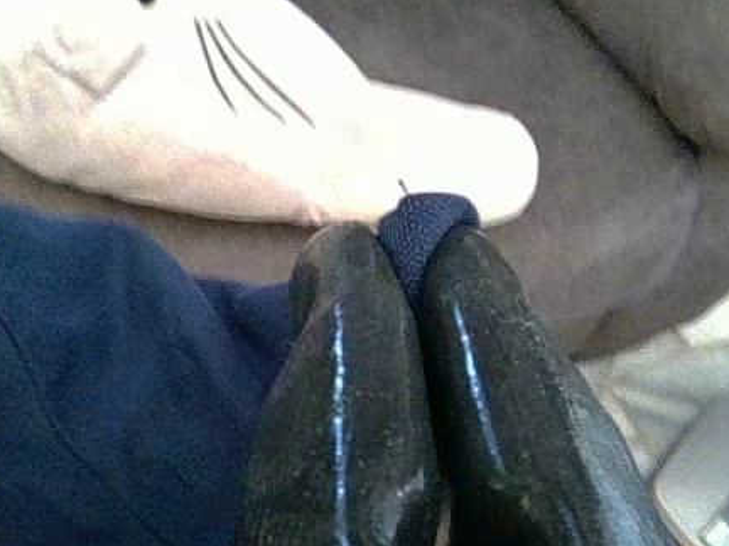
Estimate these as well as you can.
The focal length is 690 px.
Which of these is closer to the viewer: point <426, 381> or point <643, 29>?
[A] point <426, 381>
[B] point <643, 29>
[A] point <426, 381>

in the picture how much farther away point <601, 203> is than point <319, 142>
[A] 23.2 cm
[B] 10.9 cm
[B] 10.9 cm

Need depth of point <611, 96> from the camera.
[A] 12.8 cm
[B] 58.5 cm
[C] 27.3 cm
[B] 58.5 cm

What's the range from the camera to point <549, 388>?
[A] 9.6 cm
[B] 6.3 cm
[B] 6.3 cm

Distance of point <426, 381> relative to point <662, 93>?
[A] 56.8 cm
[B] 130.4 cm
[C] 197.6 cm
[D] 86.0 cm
[A] 56.8 cm

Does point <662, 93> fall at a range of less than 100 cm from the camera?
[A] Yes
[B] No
[A] Yes

